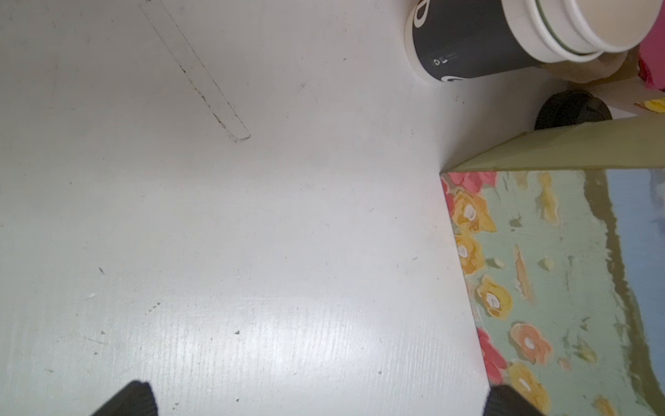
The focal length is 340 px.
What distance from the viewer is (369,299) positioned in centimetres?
27.0

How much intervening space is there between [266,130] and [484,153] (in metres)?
0.190

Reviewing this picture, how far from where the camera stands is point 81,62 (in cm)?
18.2

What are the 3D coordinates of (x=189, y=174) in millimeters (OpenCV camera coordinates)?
(-89, -19, 209)

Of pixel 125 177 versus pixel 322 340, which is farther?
pixel 322 340

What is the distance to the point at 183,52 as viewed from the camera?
0.666 ft

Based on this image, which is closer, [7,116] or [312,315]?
[7,116]

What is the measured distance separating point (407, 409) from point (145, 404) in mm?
262

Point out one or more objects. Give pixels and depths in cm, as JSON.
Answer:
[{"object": "counter", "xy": [72, 203], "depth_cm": 18.4}]

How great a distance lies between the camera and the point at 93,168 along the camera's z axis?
18.7cm

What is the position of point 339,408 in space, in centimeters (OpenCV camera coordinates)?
(0.5, 14.7, 26.6)

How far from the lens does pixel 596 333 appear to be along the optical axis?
203mm

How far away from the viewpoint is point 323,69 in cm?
24.2

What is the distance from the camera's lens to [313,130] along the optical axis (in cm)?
24.2

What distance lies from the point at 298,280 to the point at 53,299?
144 mm

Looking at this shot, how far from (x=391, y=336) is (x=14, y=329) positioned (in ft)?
0.811

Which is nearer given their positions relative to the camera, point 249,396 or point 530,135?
point 249,396

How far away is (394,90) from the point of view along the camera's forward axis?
268 mm
